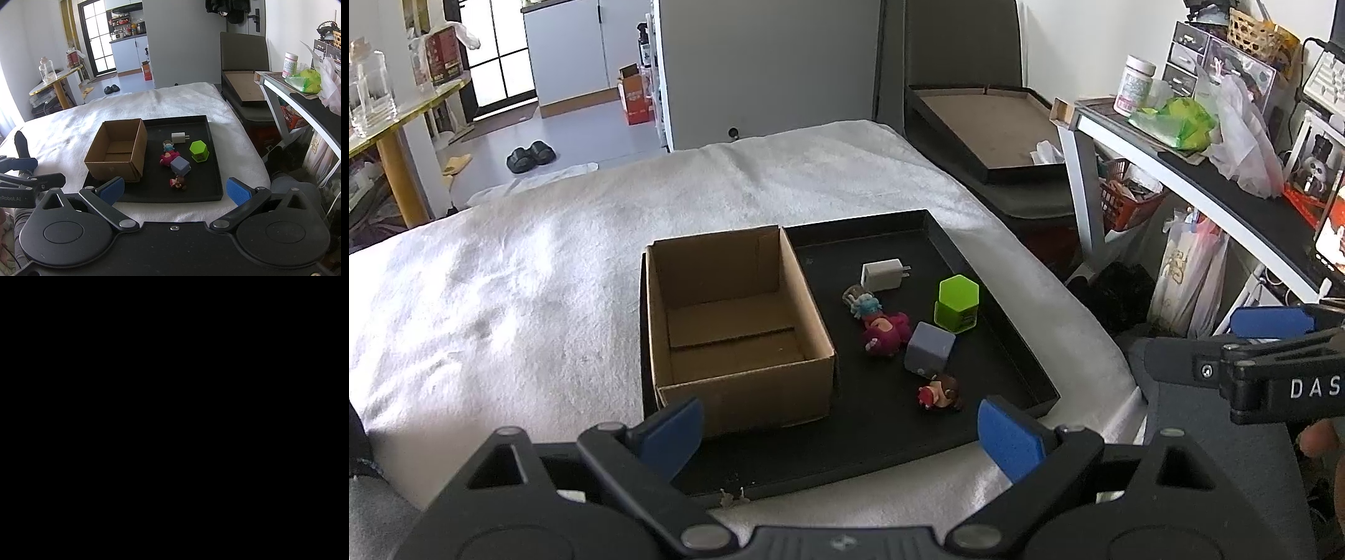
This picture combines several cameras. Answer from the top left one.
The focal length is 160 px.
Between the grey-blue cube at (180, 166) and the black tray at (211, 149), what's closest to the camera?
the grey-blue cube
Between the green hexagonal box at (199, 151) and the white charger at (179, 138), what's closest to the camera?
the green hexagonal box
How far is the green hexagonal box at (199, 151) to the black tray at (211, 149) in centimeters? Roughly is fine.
8 centimeters
